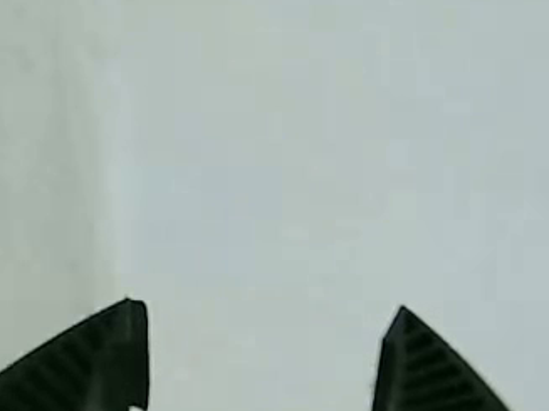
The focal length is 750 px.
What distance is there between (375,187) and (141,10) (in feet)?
0.326

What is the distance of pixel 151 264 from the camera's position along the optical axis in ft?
0.789

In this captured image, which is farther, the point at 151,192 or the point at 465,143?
the point at 465,143

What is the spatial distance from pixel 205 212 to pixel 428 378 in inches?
5.63

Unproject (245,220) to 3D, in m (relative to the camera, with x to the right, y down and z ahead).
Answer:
(-0.009, 0.005, 0.252)

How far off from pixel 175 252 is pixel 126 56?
2.57 inches

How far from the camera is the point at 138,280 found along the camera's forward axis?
9.40 inches

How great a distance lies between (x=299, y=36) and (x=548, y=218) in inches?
4.52

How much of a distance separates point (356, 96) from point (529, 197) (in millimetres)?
76

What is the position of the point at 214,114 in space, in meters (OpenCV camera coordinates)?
(-0.020, -0.030, 0.250)

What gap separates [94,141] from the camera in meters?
0.236

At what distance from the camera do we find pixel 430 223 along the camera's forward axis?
275 millimetres

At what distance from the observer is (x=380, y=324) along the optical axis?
26.7 centimetres

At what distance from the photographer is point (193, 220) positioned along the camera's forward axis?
0.246 m

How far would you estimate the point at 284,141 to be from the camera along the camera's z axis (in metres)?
0.258

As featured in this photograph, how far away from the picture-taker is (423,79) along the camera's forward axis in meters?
0.277

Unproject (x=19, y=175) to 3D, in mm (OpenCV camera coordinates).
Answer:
(-79, -9, 227)

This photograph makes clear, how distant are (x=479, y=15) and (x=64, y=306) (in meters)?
0.179

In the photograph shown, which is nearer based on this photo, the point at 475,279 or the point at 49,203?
the point at 49,203

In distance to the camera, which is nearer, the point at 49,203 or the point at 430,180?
the point at 49,203

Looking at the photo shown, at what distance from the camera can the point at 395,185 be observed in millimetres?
271
